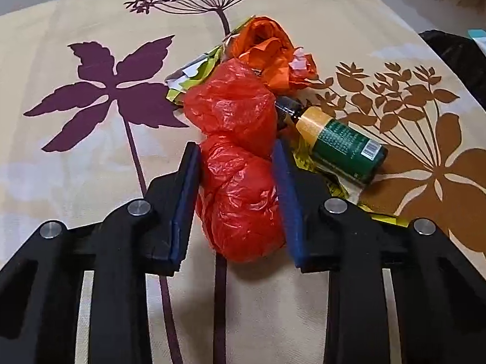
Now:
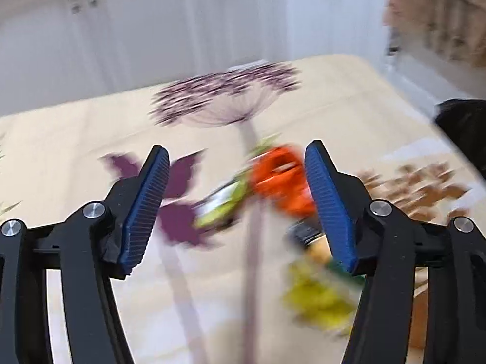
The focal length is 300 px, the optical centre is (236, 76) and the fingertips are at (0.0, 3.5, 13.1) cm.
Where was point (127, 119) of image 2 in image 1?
[97, 11]
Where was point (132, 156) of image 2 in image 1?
[99, 42]
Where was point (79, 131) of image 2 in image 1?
[46, 26]
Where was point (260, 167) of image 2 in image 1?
[236, 39]
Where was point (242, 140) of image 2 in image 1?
[217, 26]
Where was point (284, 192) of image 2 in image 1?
[263, 65]
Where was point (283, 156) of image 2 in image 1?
[262, 27]
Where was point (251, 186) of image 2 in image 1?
[225, 59]
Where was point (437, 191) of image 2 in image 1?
[427, 91]
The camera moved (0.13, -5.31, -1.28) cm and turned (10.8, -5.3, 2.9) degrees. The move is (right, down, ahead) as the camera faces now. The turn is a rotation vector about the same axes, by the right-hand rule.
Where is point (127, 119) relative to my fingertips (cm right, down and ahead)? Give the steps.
Same point in image 1: (97, 11)
Lens distortion: too large to triangulate
Depth ~ 31.5 cm
Right of the camera ~ -12.1 cm
Down from the camera ~ 4.8 cm
From the fingertips = (right, down, depth) - fingertips = (-12.1, 4.8, 31.5) - (0.0, 3.5, 13.1) = (-12.1, 1.3, 18.4) cm
Would closing now pinch that exact spot? no
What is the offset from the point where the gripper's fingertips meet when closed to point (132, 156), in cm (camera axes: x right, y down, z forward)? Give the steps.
Same point in image 1: (99, 42)
Lens distortion: too large to triangulate
Depth ~ 26.6 cm
Right of the camera ~ -9.9 cm
Down from the camera ~ 7.6 cm
From the fingertips = (right, down, depth) - fingertips = (-9.9, 7.6, 26.6) - (0.0, 3.5, 13.1) = (-9.9, 4.1, 13.5) cm
Would closing now pinch that exact spot? no
